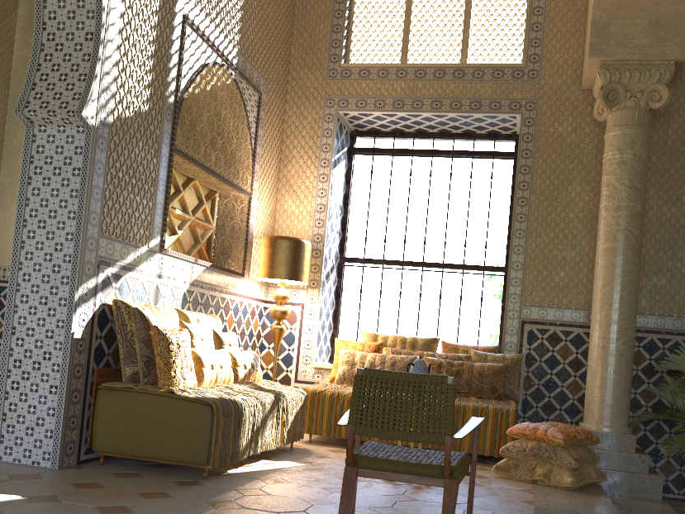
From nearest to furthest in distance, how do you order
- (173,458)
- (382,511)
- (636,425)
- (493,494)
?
(382,511) < (173,458) < (493,494) < (636,425)

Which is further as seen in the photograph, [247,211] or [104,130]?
[247,211]

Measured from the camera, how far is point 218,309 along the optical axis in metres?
9.73

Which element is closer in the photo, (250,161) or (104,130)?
(104,130)

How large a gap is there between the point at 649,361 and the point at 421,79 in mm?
5333

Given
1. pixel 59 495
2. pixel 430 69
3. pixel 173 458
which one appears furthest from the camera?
pixel 430 69

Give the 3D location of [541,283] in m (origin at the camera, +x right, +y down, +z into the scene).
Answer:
(2.88, 0.38, 10.52)

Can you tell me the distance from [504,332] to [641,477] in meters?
2.79

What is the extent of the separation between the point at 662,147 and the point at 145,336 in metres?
7.59

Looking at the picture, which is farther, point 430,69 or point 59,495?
point 430,69

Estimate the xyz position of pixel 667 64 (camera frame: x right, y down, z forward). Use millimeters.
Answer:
(4169, -2466, 9535)

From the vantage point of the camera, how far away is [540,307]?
10.5 meters

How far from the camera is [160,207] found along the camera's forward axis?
8.12 m

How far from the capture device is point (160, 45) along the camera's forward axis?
7.99 meters

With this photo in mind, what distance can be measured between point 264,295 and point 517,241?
3916 millimetres

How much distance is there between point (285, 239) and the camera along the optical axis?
10.4 m

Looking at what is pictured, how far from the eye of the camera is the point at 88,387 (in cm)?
690

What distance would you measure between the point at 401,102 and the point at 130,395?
6.56 metres

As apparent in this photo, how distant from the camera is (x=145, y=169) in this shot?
7.78 m

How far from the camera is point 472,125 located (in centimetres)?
1166

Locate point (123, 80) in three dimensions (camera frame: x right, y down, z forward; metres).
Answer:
(-2.12, -1.70, 7.33)

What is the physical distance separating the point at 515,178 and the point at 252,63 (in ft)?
14.6

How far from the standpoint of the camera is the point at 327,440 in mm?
10028
